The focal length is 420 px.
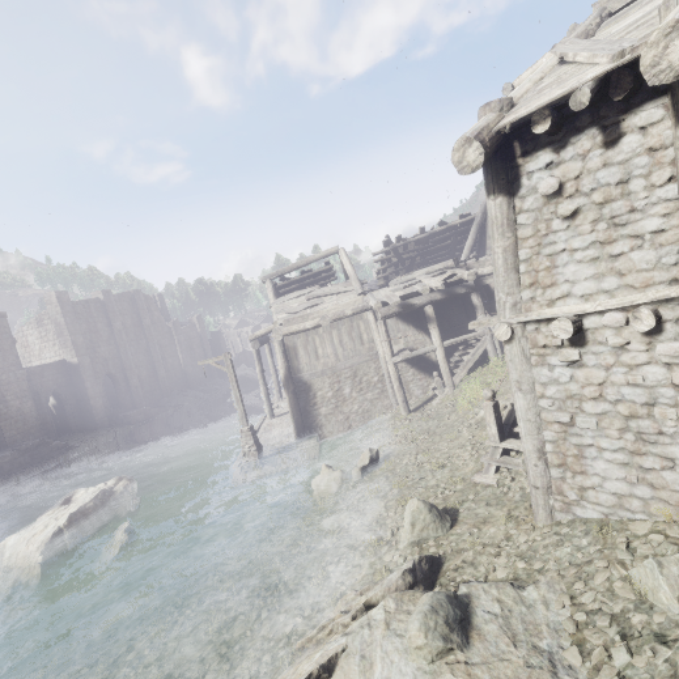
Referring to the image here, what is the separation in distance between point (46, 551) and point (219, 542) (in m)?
6.23

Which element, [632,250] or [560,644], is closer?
[560,644]

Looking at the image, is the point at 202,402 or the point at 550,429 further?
the point at 202,402

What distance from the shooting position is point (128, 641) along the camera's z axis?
9.63m

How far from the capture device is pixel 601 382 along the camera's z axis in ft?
19.7

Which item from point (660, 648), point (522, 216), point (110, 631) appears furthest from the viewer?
point (110, 631)

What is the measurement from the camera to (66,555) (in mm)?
14993

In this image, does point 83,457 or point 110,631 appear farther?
point 83,457

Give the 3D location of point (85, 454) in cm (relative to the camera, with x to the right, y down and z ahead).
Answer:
(-1881, 859, 3166)

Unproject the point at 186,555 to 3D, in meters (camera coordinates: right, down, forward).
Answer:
(-4.79, 6.81, 13.28)

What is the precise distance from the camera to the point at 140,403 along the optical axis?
43.8 metres

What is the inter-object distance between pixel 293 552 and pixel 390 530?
284cm

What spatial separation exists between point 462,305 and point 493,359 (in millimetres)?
3608

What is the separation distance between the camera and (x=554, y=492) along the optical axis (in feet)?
22.6

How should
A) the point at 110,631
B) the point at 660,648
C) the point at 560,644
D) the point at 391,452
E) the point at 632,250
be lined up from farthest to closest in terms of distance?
1. the point at 391,452
2. the point at 110,631
3. the point at 632,250
4. the point at 560,644
5. the point at 660,648

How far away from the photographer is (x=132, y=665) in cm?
875

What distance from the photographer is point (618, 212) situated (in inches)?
216

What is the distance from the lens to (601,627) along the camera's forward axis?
482 cm

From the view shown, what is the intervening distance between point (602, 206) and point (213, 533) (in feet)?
46.9

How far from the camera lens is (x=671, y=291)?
506cm

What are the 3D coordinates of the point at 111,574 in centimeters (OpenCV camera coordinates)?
(-727, 756, 1358)

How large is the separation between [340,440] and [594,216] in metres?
16.2

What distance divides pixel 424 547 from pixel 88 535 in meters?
13.5
